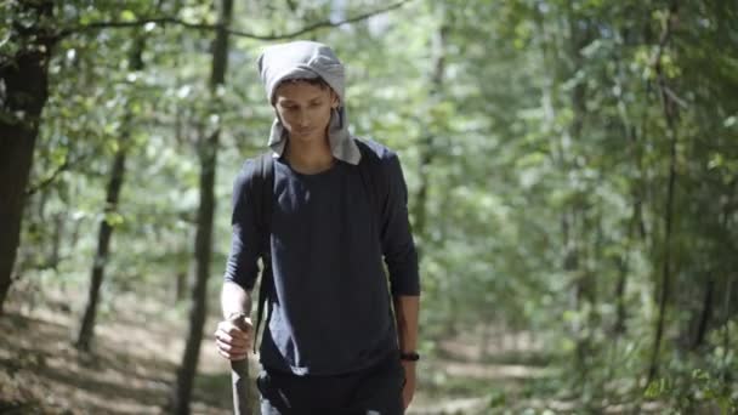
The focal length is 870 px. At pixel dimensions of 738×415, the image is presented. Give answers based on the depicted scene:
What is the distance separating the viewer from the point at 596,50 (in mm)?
8766

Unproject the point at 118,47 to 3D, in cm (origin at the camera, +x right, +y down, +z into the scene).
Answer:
(-180, -115, 625)

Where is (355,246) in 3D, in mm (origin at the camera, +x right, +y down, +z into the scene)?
(-45, 127, 2795)

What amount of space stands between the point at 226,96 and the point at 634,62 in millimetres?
3840

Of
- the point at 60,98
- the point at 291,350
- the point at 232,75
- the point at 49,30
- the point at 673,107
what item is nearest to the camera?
the point at 291,350

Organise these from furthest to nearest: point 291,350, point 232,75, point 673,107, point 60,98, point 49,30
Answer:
point 232,75 → point 673,107 → point 60,98 → point 49,30 → point 291,350

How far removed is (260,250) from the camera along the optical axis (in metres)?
2.94

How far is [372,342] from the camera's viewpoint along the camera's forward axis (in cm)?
279

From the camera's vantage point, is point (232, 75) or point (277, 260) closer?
point (277, 260)

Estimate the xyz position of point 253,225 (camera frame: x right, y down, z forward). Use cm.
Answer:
(-38, 6, 288)

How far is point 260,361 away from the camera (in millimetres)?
2889

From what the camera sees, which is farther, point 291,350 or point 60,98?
point 60,98

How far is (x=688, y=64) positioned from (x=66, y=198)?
4.65m

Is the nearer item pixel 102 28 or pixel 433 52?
pixel 102 28

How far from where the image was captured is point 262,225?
9.50 feet

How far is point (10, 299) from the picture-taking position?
5590mm

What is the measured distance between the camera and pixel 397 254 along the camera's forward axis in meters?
3.01

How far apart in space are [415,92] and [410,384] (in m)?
9.58

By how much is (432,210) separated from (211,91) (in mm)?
11675

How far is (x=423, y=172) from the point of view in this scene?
1537 centimetres

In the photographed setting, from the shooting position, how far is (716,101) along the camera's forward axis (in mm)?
6844

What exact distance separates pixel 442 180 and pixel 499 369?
477 inches

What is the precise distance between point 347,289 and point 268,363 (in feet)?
1.19
